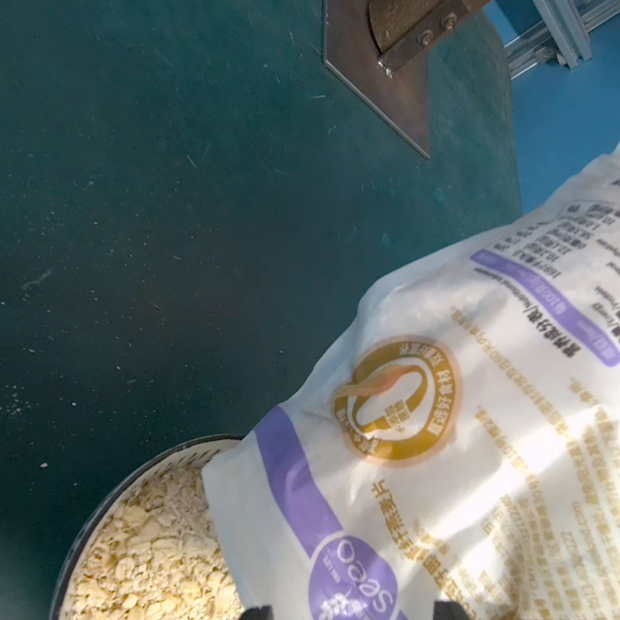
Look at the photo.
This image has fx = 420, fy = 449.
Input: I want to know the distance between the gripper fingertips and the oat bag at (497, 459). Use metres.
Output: 0.050 m.
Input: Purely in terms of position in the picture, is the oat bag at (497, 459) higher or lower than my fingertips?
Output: Higher.
